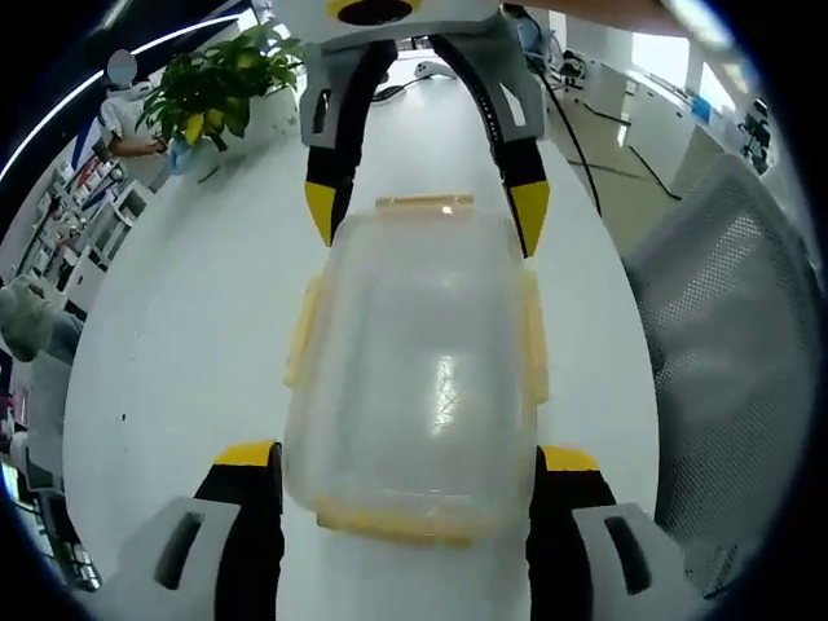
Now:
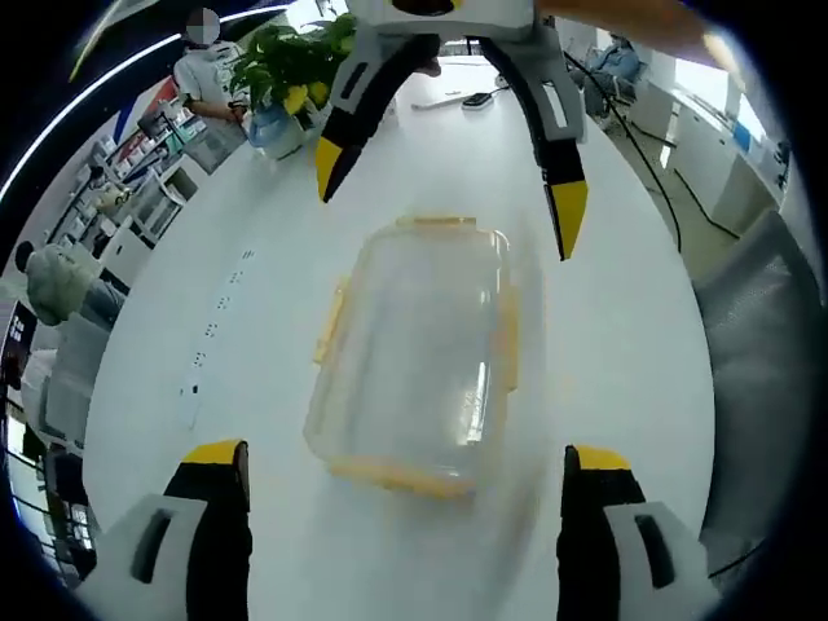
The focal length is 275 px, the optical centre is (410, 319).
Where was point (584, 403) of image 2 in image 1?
[430, 428]
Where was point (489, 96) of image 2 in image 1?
[399, 87]
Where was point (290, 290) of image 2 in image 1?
[182, 318]
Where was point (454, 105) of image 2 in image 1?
hidden
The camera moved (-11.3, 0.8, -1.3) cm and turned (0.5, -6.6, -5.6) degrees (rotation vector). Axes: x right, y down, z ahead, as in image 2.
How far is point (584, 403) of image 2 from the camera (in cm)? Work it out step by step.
In image 1: (430, 428)
Lens distortion: too large to triangulate
Depth by eye ≈ 17.8 cm
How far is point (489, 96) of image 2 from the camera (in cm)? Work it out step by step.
In image 1: (399, 87)
Lens distortion: too large to triangulate
Depth by eye ≈ 48.8 cm
